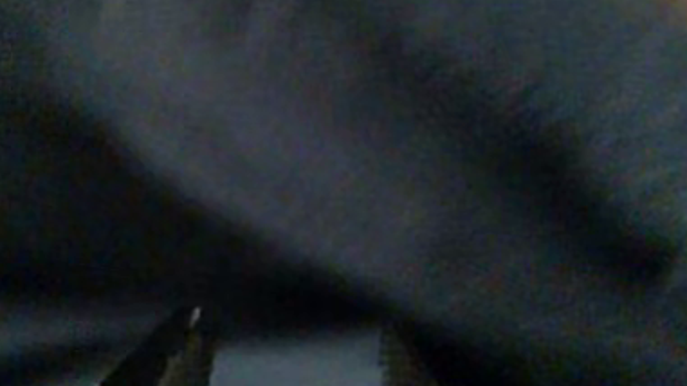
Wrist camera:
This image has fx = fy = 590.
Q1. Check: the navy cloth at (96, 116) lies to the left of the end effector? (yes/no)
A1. Yes

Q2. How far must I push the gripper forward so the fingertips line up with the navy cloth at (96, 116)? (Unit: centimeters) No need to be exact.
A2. 3

